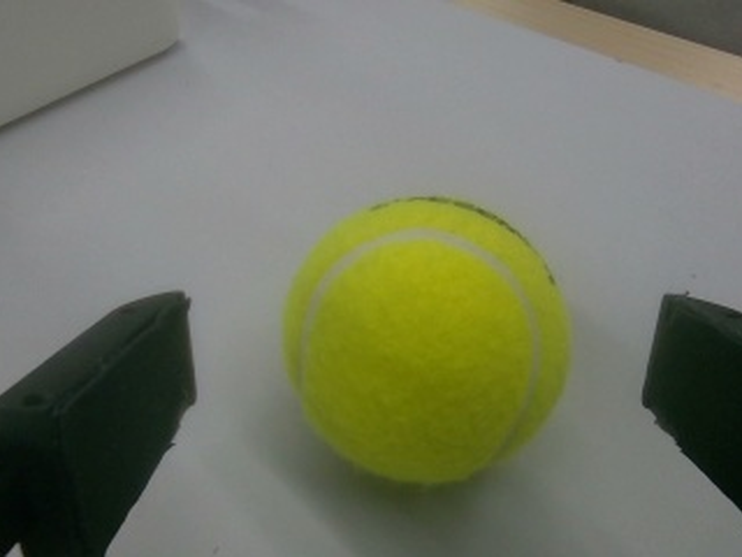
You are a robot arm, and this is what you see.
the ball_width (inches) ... 2.3
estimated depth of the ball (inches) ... 3.8
